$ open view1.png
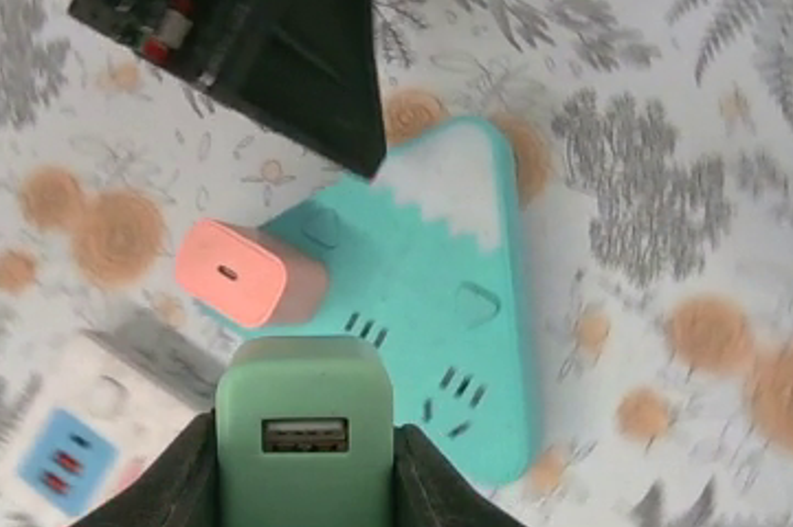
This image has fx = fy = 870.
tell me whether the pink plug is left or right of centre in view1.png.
Left
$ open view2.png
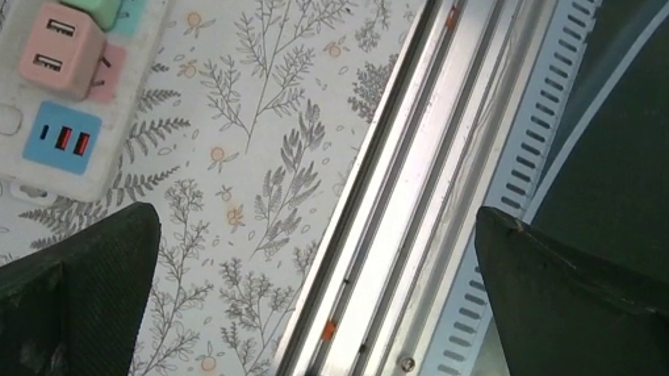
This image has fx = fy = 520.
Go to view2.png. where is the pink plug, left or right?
Left
